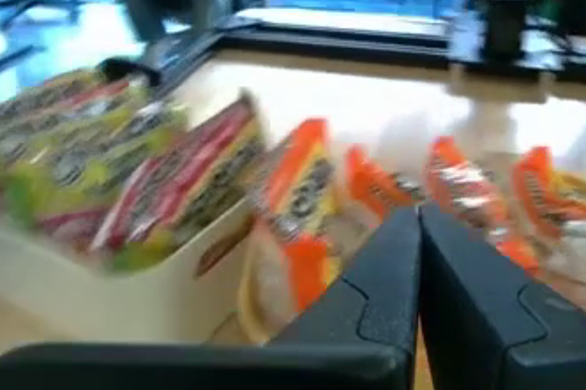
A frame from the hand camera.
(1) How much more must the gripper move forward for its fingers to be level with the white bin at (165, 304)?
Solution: 0.141 metres
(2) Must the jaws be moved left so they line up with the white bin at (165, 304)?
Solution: yes
